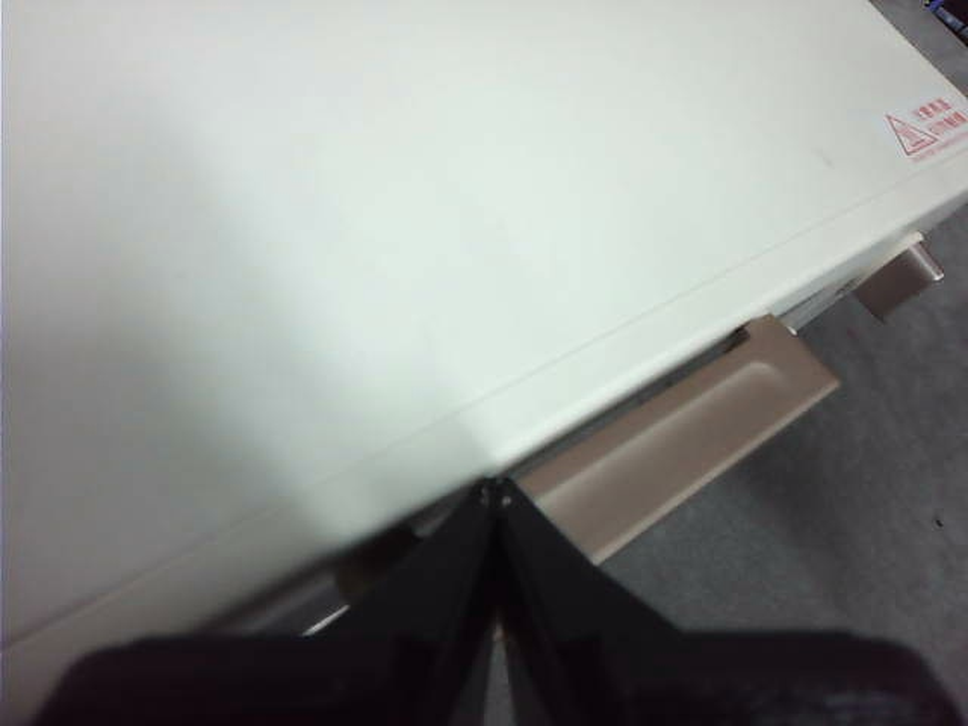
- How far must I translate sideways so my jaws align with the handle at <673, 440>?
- Around 40 mm to the right.
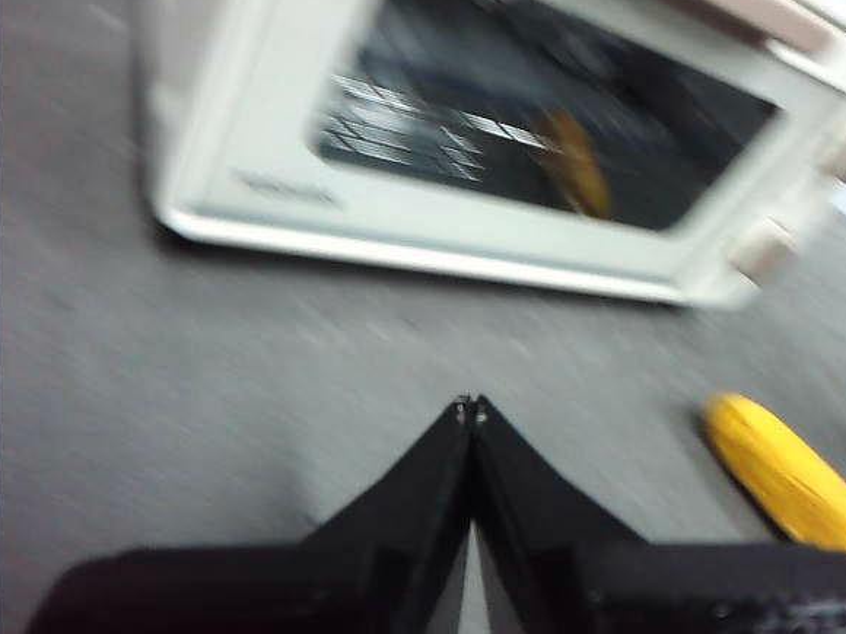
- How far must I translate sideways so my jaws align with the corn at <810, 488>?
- Around 161 mm to the right.
